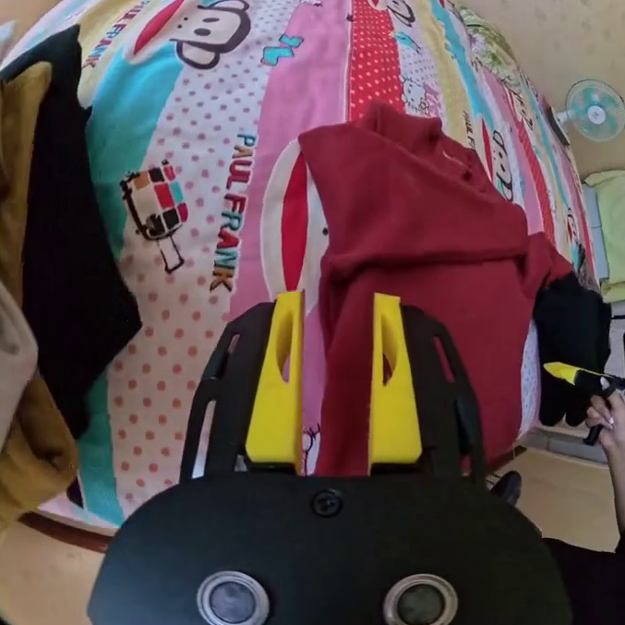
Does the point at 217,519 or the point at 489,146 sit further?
the point at 489,146

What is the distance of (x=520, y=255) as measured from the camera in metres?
0.376

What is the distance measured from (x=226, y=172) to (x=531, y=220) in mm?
700

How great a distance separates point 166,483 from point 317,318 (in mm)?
218

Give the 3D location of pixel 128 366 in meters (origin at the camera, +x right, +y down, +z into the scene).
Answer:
(-0.156, 0.046, 0.189)

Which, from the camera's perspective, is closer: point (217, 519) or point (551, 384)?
point (217, 519)

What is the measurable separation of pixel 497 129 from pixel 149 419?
0.862m

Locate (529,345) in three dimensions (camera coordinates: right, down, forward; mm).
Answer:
(476, 80, 447)

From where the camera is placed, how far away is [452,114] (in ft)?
1.219

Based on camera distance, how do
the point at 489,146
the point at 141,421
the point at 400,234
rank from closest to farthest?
1. the point at 141,421
2. the point at 400,234
3. the point at 489,146

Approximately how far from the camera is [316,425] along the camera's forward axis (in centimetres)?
25.0

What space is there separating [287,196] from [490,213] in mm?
322

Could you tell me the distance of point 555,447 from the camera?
1291 mm

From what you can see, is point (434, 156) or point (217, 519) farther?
point (434, 156)

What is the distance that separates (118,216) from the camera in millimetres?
187

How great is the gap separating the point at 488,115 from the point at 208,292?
2.454ft

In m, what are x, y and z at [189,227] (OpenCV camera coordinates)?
(-0.113, -0.075, 0.216)

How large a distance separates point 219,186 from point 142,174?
0.253ft

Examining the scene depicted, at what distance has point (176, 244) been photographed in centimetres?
21.1

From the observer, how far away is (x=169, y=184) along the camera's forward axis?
0.206 meters

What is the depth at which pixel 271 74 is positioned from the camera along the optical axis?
0.244 m

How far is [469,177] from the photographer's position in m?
0.353

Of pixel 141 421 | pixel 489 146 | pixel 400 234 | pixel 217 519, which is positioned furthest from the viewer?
pixel 489 146
